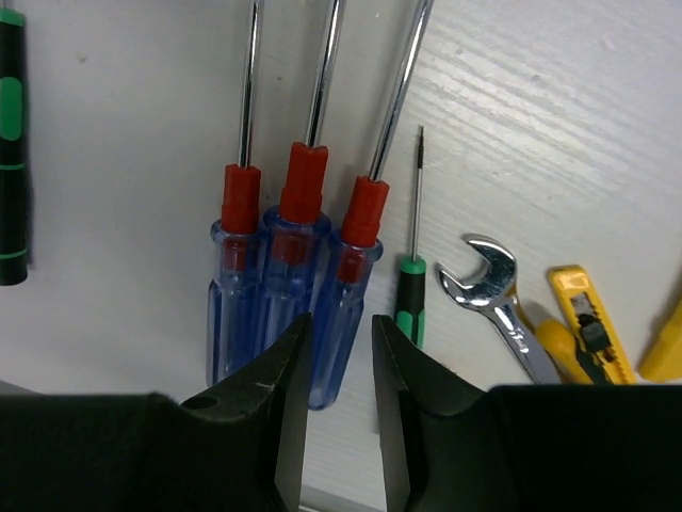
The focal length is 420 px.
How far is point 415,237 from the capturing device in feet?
0.521

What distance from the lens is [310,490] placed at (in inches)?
8.85

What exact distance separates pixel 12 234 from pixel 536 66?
19.5 centimetres

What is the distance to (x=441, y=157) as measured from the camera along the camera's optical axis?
147 mm

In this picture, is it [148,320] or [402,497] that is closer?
[402,497]

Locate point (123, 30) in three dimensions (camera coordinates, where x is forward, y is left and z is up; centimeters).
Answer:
(13.4, 7.2, 7.4)

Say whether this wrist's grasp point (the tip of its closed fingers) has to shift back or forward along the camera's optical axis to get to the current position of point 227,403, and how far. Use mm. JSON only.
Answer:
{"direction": "back", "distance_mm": 76}

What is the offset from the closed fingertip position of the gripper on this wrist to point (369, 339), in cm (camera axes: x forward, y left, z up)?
(3.3, -1.2, -1.2)

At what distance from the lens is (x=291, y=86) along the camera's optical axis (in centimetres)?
13.9

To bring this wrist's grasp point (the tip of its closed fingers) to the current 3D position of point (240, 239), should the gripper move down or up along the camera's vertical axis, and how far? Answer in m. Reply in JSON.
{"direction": "up", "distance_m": 0.030}

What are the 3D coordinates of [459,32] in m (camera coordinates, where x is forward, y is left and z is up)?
(0.131, -0.036, 0.071)

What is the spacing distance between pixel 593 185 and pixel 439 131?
0.059 metres

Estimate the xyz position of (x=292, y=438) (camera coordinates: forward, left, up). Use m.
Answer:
(0.093, 0.012, -0.040)

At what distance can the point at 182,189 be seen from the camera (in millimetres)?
156

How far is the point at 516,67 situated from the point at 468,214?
0.051 meters

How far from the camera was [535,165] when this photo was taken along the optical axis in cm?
14.7

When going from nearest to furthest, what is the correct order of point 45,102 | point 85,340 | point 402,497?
point 402,497 < point 45,102 < point 85,340

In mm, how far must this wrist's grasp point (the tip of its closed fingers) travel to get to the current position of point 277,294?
28

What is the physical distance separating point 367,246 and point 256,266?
0.042 m

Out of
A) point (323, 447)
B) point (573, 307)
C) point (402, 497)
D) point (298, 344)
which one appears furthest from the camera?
point (323, 447)

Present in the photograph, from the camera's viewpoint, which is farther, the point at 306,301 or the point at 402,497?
the point at 306,301

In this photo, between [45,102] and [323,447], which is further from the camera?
[323,447]

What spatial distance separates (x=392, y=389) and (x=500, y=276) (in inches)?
3.69

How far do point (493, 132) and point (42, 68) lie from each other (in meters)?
0.155

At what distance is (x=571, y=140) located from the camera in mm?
143

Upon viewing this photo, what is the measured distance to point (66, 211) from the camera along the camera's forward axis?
16.1cm

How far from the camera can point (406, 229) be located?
159mm
